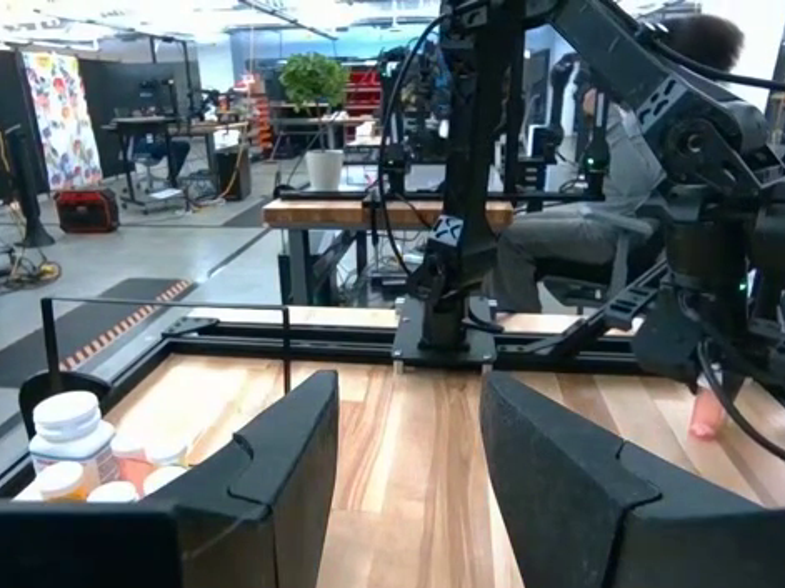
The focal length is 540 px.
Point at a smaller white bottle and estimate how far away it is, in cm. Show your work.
Location: (72, 440)
Edge pixels: (30, 446), (110, 439)
Apparent span = √((110 - 30)² + (446 - 439)²) = 80 px
Actual span ≈ 5.2 cm
Distance = focal length × actual span / apparent span = 540 × 5.2 / 80 = 35.1 cm
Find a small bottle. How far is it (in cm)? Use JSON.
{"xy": [60, 480], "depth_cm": 33.7}
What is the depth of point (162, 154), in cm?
524.7
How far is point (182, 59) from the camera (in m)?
5.007
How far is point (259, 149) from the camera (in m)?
5.432
